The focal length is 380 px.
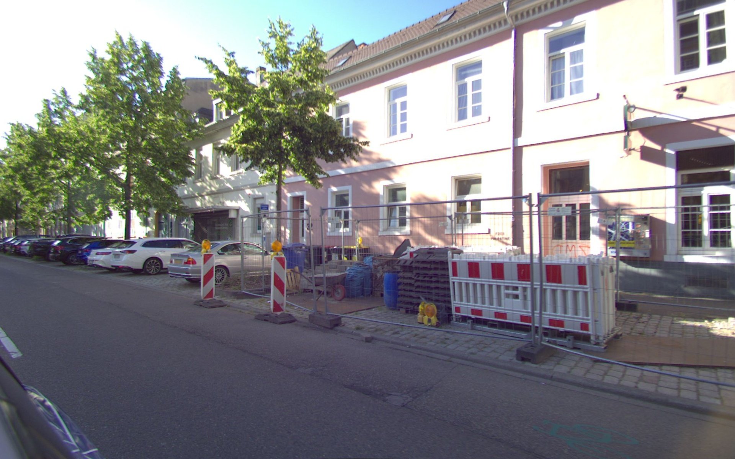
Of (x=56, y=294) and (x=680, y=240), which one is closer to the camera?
(x=680, y=240)

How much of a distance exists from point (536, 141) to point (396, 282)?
670cm

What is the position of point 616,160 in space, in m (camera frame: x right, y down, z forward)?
(6.63, -1.72, 9.95)

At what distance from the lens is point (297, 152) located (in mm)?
10940

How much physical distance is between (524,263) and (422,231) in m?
8.34

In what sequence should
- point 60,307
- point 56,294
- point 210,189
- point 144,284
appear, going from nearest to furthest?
1. point 60,307
2. point 56,294
3. point 144,284
4. point 210,189

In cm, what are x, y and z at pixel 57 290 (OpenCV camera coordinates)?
(-915, 181, 1148)

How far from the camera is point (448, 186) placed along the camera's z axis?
13134 millimetres

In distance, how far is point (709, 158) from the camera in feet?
29.2

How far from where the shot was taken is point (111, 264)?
15.2 metres

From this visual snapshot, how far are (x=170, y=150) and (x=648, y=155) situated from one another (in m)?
21.2

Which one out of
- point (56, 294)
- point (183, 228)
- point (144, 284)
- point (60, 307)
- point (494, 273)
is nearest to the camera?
point (494, 273)

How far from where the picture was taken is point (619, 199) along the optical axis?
9909 millimetres

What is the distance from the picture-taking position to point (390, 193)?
606 inches

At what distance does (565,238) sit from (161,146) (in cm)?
2276

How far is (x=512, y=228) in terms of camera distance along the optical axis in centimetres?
1167

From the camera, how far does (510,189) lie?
11782mm

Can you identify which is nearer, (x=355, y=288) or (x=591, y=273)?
(x=591, y=273)

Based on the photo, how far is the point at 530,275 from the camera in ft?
17.8

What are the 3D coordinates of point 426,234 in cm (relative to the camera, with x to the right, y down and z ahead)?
(232, 22, 1369)

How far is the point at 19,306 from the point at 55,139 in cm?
1543

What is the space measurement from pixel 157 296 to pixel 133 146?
44.2 feet
